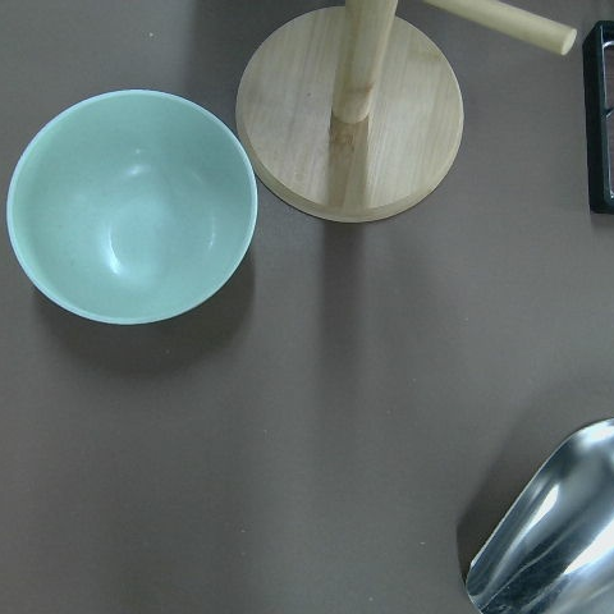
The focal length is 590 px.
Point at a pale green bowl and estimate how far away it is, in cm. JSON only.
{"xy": [132, 206], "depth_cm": 36.7}
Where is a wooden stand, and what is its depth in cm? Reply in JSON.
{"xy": [349, 122], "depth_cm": 38.1}
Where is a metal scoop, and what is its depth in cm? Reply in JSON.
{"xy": [592, 525], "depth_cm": 32.8}
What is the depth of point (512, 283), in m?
0.378
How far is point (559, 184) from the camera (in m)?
0.392
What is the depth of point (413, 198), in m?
0.380
